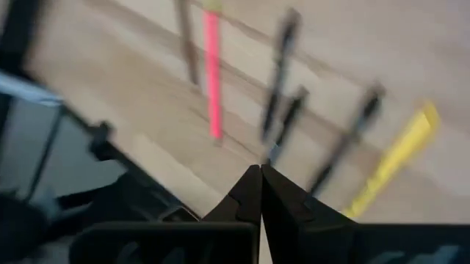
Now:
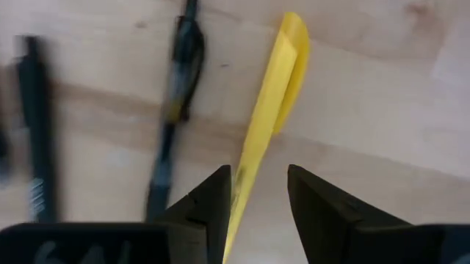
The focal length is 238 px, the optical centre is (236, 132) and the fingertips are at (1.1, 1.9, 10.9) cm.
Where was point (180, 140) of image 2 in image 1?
[348, 149]
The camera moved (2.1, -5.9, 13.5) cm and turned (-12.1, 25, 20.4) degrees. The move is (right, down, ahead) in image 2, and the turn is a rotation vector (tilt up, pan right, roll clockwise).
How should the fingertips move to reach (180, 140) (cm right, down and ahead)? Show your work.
Match in image 1: (348, 149)
Lens distortion: small
With the camera's turn undone = (348, 149) rotated by (12.1, -25, -20.4) degrees = (230, 80)
Shift in y = 80 - 140 = -60 px
Pixels from centre = 80 - 132 = -52 px
Depth = (focal length × move down - pixels from centre × move ahead) / shift = (238 × (-5.9) - (-52) × 13.5) / (-60) = (-1404.2 - (-702)) / (-60) = -702.2 / (-60) = 11.7 cm
Right of the camera = (x - centre x) × depth / focal length = (180 - 236) × 11.7 / 238 = -2.8 cm
Down from the camera = (y - centre y) × depth / focal length = (140 - 132) × 11.7 / 238 = 0.4 cm
From the fingertips = (right, down, depth) - fingertips = (-2.8, 0.4, 11.7) - (1.1, 1.9, 10.9) = (-3.9, -1.5, 0.8) cm
If I closed now, would that point be between the fingertips? maybe
